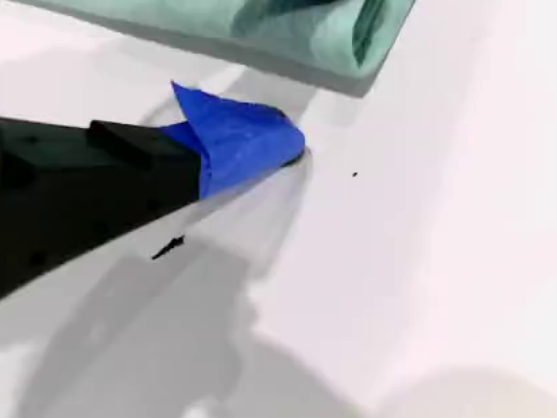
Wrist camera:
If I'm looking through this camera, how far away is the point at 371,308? 10.4 cm.
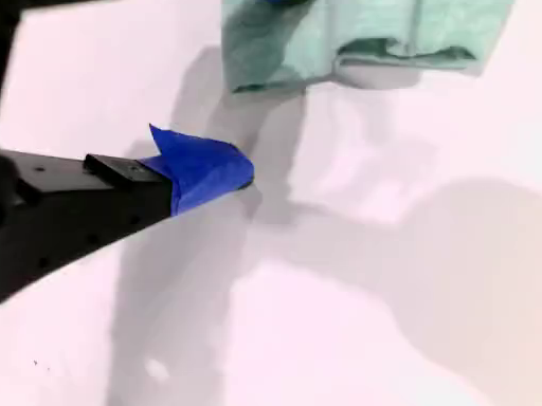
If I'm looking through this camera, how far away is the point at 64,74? 17.9 cm.
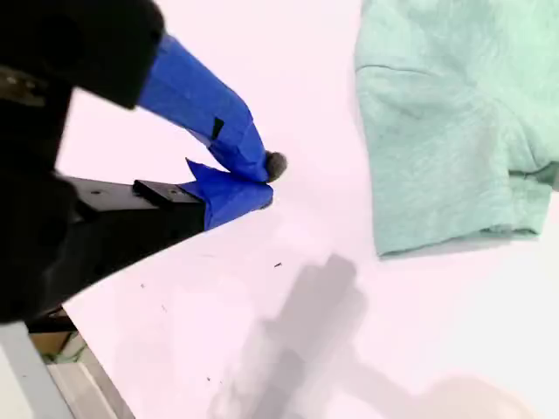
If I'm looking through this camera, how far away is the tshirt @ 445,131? 15.7 cm.
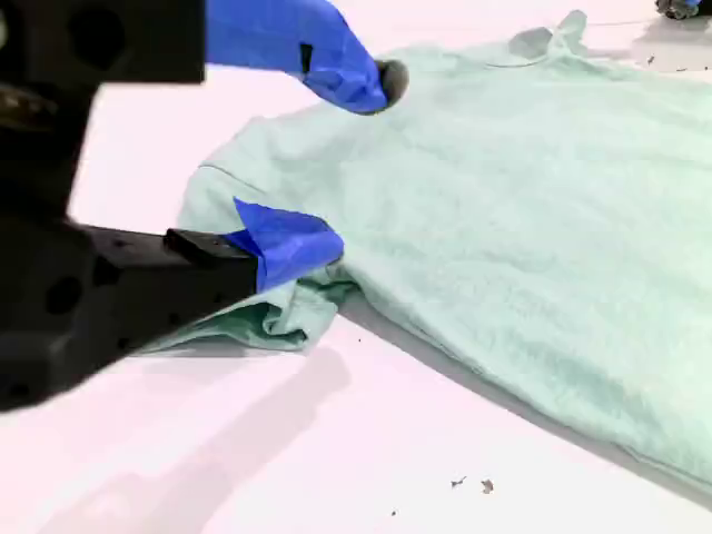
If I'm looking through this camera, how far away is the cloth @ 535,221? 19.1 cm.
